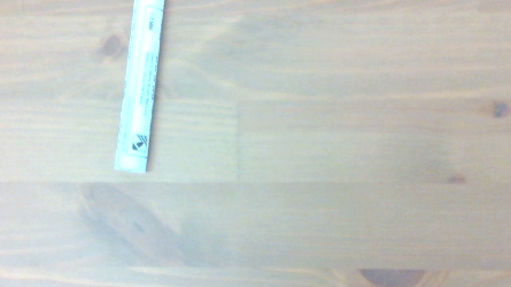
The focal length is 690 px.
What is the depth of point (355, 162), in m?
0.374
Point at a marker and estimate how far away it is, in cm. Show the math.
Pixel: (133, 139)
Opposite edges: (130, 43), (158, 46)
Size in pixels = √((158 − 130)² + (46 − 43)²) = 28 px
True size ≈ 1.5 cm
Distance from the camera = focal length × true size ÷ size in pixels = 690 × 1.5 ÷ 28 = 37.0 cm
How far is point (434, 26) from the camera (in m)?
0.376
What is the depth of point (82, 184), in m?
0.376
